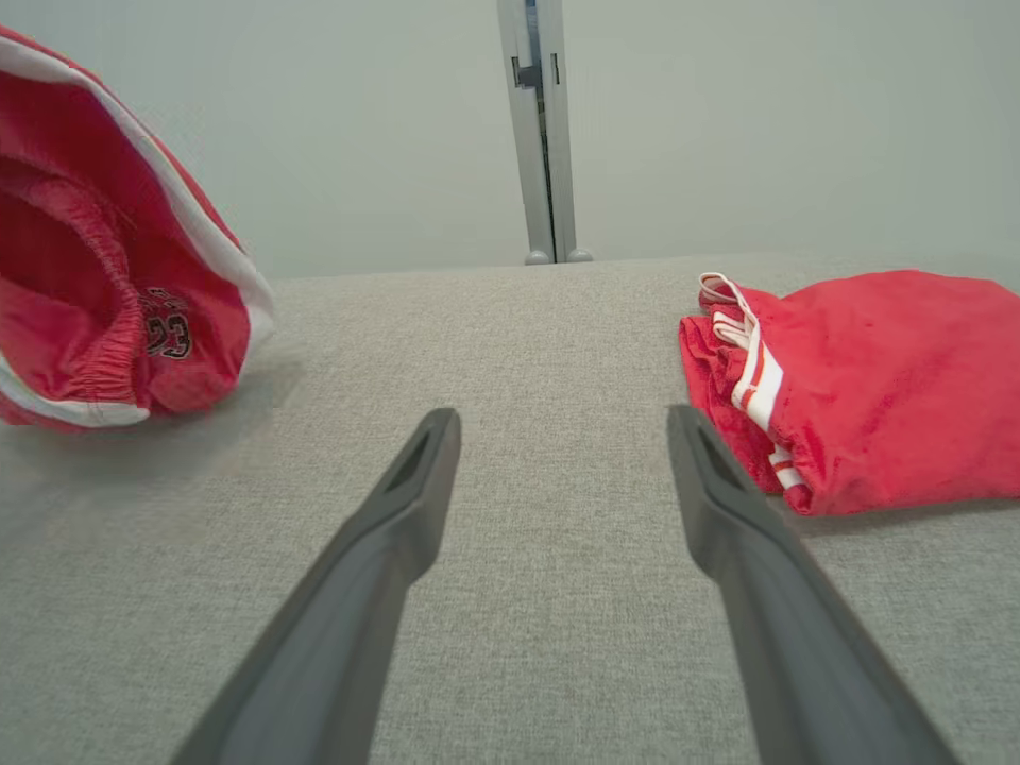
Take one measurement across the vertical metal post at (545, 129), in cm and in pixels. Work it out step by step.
True size ≈ 7.8 cm
Opposite edges: (513, 134), (568, 127)
Size in the image = √((568 − 513)² + (134 − 127)²) = 55 px
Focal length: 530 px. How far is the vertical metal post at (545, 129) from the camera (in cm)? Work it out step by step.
Depth = focal length × true size ÷ size in the image = 530 × 7.8 ÷ 55 = 75.2 cm
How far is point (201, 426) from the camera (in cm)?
30.7
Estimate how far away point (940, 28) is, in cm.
61.1
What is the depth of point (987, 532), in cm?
20.6
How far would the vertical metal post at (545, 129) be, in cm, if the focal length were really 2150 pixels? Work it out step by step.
Depth = focal length × true size ÷ size in the image = 2150 × 7.8 ÷ 55 = 304.9 cm
